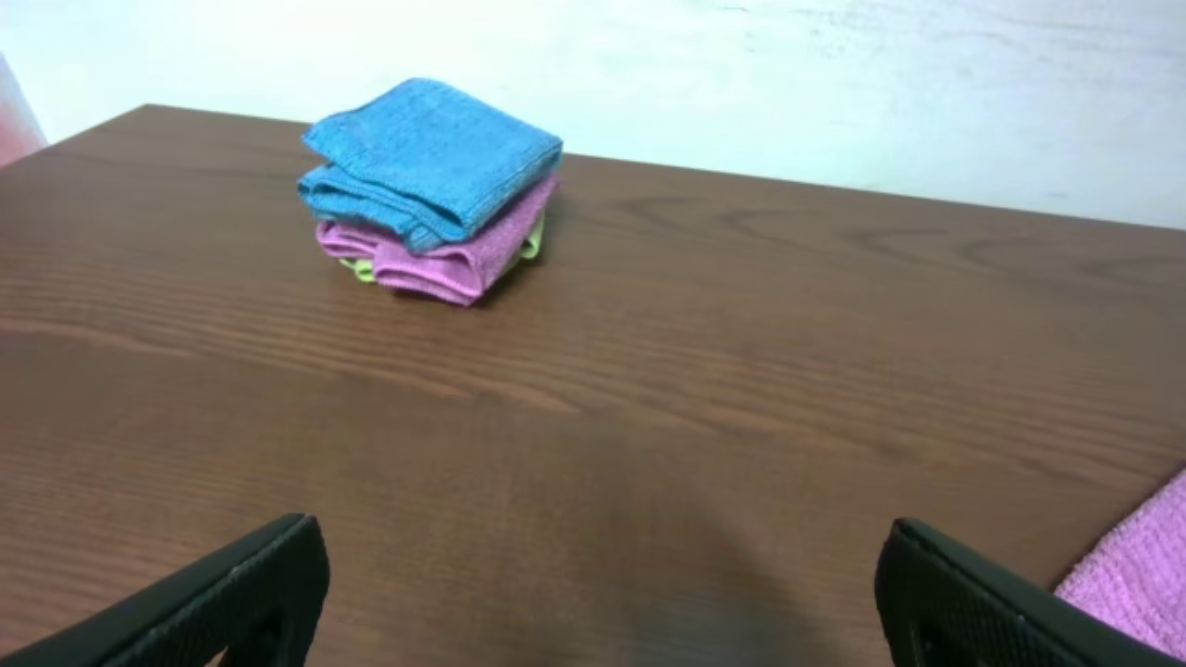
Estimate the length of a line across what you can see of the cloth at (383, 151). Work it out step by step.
Actual size: about 13.0 cm
Edge pixels: (314, 126), (511, 197)
Size in the image = sqrt((511 - 314)^2 + (197 - 126)^2) = 209 px
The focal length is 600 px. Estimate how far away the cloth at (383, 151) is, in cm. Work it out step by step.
Distance from the camera = focal length * actual size / size in the image = 600 * 13.0 / 209 = 37.3 cm
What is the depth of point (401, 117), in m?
0.402
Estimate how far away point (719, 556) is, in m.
0.266
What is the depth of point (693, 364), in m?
0.368
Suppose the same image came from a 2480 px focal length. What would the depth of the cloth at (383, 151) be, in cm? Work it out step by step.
Distance from the camera = focal length * actual size / size in the image = 2480 * 13.0 / 209 = 154.3 cm
